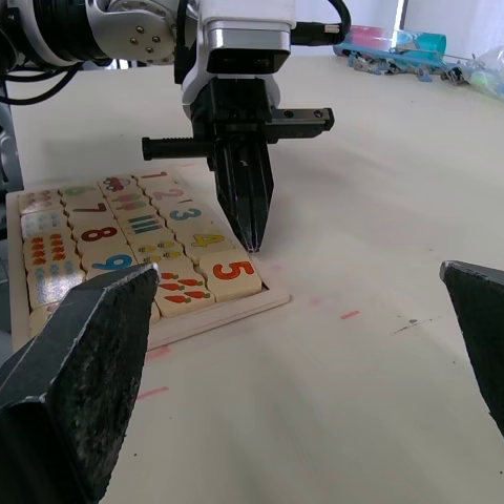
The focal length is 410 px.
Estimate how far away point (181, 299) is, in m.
0.207
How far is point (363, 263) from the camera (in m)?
0.248
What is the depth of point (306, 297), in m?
0.220
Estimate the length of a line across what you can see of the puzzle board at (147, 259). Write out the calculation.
True span ~ 13.1 cm
Endpoints: (10, 282), (240, 245)
Span in the image = sqrt((240 - 10)**2 + (282 - 245)**2) = 233 px
